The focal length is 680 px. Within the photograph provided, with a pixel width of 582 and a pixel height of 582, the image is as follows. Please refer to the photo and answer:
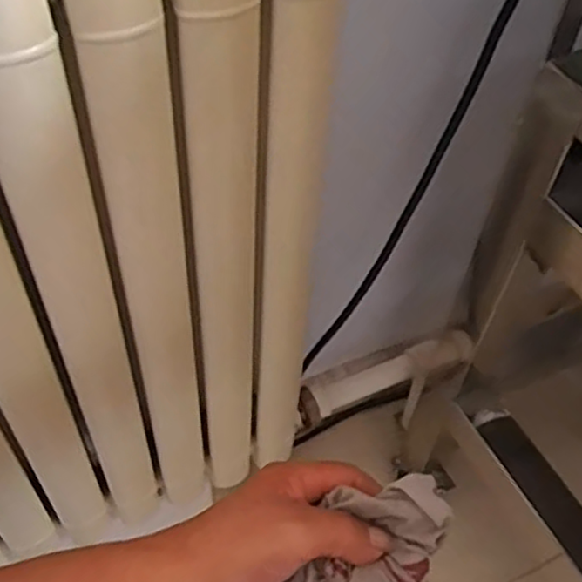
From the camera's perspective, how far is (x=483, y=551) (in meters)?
0.94

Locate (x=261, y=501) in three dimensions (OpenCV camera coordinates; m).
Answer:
(-0.017, 0.119, 0.377)

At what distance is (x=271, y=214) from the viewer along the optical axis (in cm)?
52.5

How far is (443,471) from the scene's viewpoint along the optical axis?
947 millimetres

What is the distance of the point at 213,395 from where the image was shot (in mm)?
634

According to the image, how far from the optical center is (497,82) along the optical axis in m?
0.70

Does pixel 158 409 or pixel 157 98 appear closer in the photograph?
pixel 157 98

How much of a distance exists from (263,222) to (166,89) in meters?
0.15

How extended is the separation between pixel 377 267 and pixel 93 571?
1.449 feet

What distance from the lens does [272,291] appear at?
0.59 m

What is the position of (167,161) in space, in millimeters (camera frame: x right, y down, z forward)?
(-80, -83, 438)

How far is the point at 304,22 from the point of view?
0.41m

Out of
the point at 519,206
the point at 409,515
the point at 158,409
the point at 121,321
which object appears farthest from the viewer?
the point at 519,206

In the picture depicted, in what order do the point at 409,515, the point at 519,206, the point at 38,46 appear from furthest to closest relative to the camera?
the point at 519,206, the point at 409,515, the point at 38,46

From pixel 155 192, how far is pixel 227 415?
285mm

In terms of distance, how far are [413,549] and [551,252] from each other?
0.52m

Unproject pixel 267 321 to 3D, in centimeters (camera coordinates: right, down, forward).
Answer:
(-2.2, 2.9, 62.1)

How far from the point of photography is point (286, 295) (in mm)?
610

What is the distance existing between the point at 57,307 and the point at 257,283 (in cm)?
16.6

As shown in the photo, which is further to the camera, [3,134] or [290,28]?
[290,28]

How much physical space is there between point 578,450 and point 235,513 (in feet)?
2.91

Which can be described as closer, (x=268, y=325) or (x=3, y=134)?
(x=3, y=134)

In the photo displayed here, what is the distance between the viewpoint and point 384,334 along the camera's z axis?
95.5 centimetres
